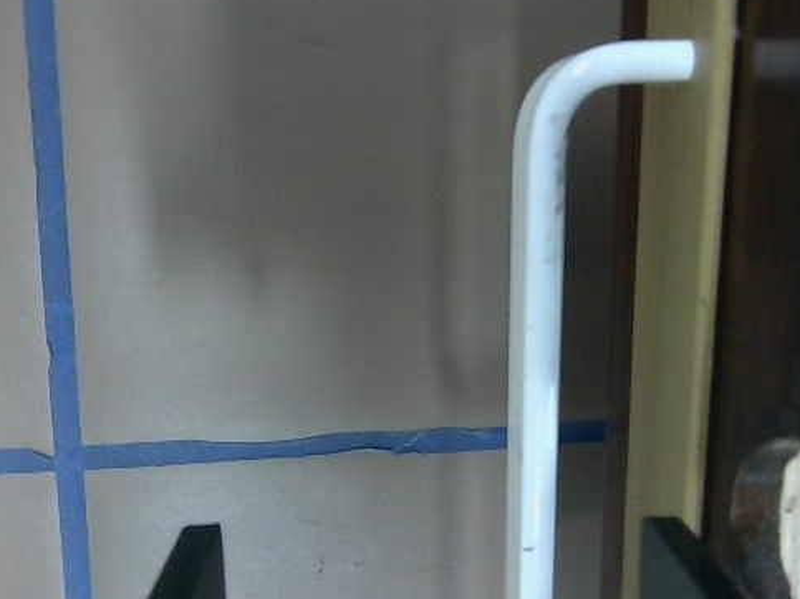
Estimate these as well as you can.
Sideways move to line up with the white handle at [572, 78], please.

2.6cm to the right.

